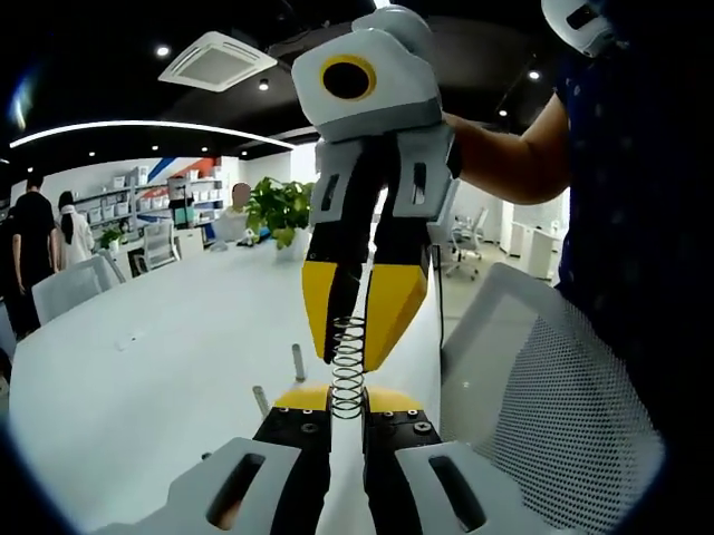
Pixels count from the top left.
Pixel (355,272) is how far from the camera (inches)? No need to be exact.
5
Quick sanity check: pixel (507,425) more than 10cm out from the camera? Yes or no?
Yes
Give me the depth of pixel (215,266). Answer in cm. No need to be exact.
86
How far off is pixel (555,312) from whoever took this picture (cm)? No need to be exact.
18
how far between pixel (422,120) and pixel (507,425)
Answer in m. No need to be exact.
0.26
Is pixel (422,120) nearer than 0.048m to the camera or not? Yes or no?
No
